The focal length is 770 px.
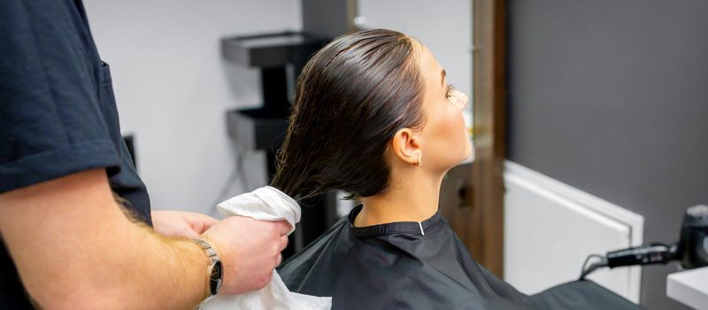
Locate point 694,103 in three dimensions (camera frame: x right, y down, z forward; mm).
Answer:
(858, -131, 1946)

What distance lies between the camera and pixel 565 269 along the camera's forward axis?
253cm

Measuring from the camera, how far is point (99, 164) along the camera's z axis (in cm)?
88

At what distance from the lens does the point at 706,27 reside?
187cm

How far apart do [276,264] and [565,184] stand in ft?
4.96

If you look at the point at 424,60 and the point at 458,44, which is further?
the point at 458,44

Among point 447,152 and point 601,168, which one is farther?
point 601,168

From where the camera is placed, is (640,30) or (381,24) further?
(381,24)

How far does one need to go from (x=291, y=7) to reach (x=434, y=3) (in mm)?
1452

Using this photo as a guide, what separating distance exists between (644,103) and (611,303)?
0.75 meters

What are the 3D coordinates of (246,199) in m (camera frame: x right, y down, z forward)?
(-0.17, 0.07, 1.25)

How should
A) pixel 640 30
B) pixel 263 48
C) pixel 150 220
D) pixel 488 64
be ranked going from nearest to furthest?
pixel 150 220, pixel 640 30, pixel 488 64, pixel 263 48

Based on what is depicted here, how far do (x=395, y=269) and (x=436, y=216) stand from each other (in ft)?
0.52

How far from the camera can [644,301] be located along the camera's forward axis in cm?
224

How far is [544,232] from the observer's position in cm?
259

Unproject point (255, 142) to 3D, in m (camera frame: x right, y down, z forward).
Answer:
(-0.45, -0.06, 3.55)

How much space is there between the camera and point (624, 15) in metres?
2.12

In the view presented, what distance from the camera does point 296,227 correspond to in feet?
11.6

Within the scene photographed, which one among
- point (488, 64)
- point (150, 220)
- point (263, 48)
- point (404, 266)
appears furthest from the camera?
point (263, 48)

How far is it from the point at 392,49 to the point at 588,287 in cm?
66

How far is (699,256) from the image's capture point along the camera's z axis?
1.63 metres

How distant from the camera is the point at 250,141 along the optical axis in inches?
141

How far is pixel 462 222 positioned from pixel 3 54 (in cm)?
220
